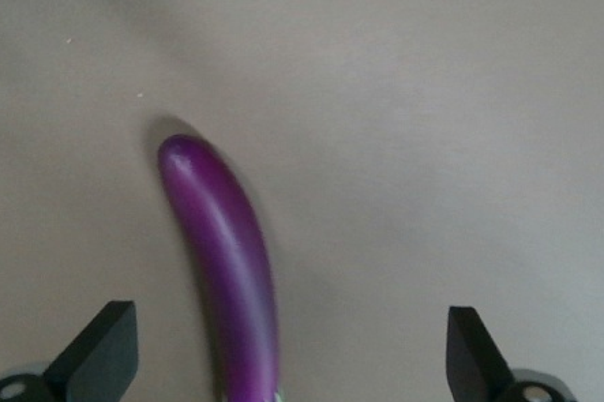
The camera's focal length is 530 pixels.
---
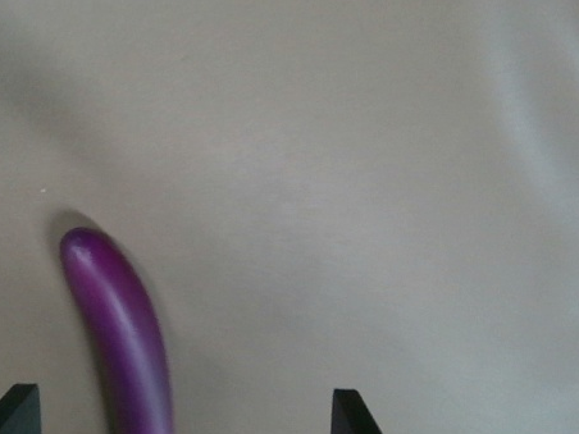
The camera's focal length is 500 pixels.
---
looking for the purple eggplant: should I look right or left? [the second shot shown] Left.
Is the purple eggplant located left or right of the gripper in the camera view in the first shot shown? Left.
